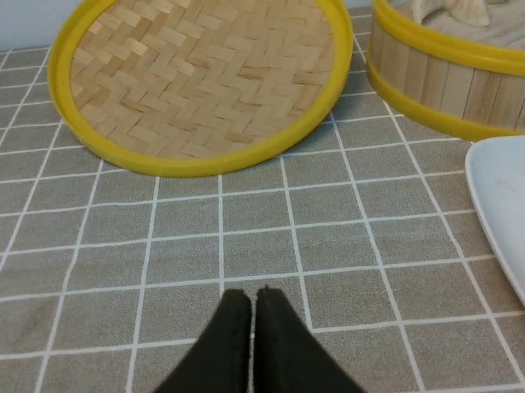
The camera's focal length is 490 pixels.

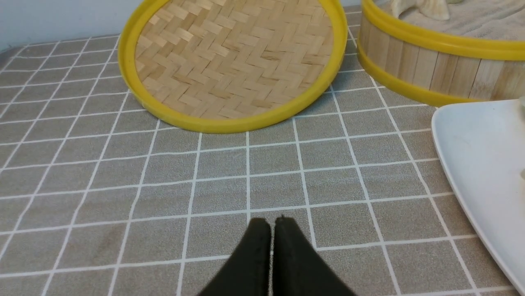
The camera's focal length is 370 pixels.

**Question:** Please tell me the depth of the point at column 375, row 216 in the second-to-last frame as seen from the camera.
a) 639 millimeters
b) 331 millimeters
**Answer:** b

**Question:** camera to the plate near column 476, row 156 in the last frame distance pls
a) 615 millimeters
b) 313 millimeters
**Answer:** b

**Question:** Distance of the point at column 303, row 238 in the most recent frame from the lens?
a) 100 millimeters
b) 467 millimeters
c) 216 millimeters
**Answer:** a

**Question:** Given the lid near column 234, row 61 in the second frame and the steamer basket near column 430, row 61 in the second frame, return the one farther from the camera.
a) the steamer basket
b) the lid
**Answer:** b

